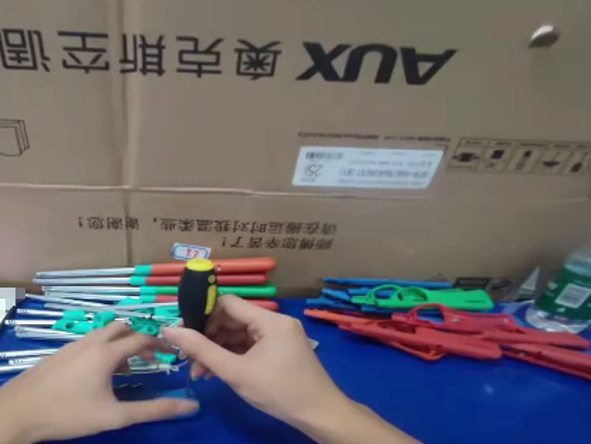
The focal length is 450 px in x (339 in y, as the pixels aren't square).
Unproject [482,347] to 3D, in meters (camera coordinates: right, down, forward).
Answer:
(0.187, 0.170, 0.483)

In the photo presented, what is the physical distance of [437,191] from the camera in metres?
0.553

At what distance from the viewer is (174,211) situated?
1.620ft

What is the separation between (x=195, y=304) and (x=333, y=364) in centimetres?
24.4

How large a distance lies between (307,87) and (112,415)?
397 mm

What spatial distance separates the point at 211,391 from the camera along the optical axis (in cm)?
32.7

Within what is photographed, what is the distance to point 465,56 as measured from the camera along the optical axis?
0.493 meters

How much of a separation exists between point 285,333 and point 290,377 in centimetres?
3.7

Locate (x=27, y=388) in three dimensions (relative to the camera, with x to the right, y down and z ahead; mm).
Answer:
(-159, 128, 224)

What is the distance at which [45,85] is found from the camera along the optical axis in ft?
1.343

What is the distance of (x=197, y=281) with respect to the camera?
0.272m

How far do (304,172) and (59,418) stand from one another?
383 millimetres

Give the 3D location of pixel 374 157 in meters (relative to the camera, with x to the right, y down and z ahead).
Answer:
(0.071, -0.075, 0.516)

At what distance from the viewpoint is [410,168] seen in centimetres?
53.1

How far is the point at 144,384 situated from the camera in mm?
349

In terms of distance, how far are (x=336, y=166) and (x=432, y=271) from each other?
0.762 ft

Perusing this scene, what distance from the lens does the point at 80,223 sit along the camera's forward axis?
18.46 inches
